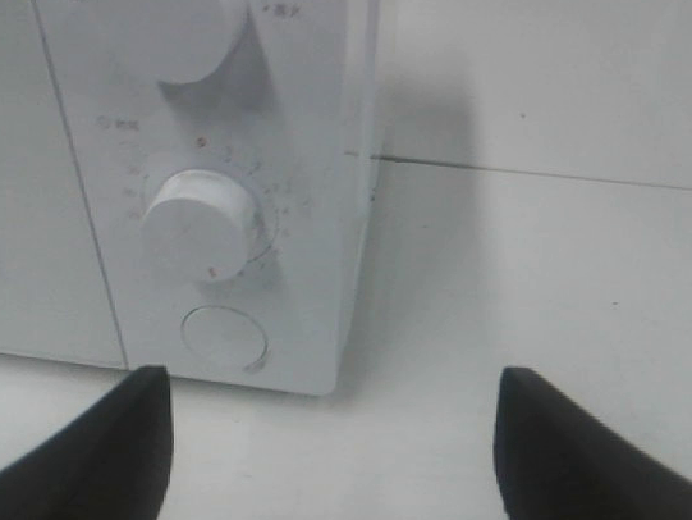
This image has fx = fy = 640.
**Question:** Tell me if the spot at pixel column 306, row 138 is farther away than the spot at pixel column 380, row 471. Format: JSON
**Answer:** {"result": false}

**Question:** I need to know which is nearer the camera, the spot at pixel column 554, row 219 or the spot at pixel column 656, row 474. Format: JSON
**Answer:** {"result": "spot at pixel column 656, row 474"}

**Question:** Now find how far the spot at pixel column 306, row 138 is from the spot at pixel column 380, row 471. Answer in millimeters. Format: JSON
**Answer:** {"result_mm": 148}

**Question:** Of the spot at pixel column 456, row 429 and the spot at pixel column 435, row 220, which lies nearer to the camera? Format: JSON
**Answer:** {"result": "spot at pixel column 456, row 429"}

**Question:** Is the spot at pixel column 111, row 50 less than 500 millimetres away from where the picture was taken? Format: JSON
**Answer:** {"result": true}

